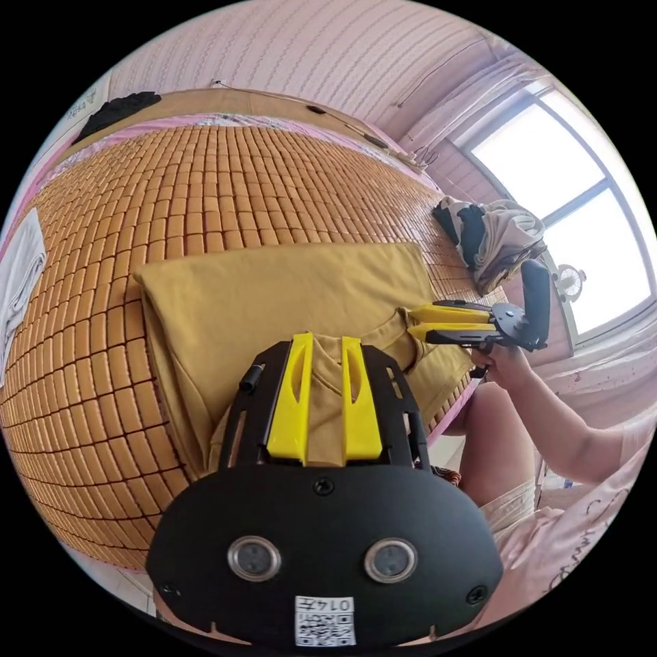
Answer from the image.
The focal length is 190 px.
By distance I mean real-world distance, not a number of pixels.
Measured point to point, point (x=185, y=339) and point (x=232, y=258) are 0.116 m apart.
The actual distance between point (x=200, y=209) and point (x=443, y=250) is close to 0.693 m.
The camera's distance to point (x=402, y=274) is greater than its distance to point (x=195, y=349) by 0.197 m.
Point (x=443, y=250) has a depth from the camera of 0.565 m.
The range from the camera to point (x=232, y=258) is 0.213 m.
